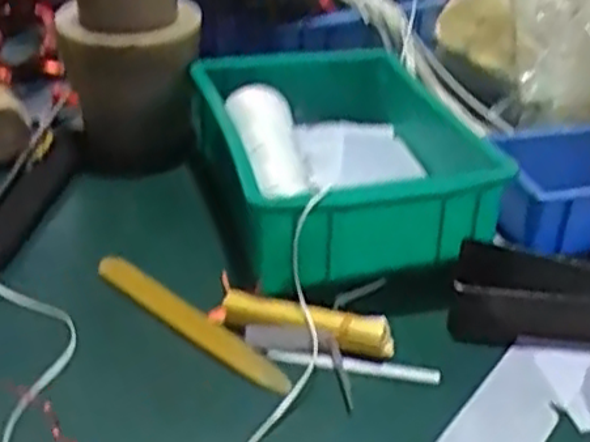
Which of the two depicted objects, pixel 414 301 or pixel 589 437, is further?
pixel 414 301

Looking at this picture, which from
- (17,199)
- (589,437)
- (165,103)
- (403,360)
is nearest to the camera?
(589,437)

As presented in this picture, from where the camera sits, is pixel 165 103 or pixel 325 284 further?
pixel 165 103

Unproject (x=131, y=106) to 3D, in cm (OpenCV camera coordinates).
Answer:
(-12.2, -8.5, 62.1)

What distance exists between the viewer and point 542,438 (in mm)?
427

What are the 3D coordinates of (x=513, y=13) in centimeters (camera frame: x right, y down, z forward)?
(18.4, -17.4, 70.2)

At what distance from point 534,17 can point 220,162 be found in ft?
0.93

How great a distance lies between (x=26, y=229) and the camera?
559 mm

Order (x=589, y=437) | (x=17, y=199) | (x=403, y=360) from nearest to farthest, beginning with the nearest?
(x=589, y=437) → (x=403, y=360) → (x=17, y=199)

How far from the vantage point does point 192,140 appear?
0.67 metres

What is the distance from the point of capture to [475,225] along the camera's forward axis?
530 mm

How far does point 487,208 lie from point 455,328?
8.4 cm

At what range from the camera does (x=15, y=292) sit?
50.9cm

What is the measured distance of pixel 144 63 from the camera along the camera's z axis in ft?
1.97

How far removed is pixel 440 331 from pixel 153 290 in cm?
17.5

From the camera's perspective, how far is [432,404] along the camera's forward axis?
17.49 inches

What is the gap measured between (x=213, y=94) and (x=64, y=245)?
15.0cm

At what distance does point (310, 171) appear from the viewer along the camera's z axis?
591 millimetres

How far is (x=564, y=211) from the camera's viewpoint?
54.6cm

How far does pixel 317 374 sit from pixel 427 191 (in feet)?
0.44

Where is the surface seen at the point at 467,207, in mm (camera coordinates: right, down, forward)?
(108, -9, 521)

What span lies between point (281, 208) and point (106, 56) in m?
0.18
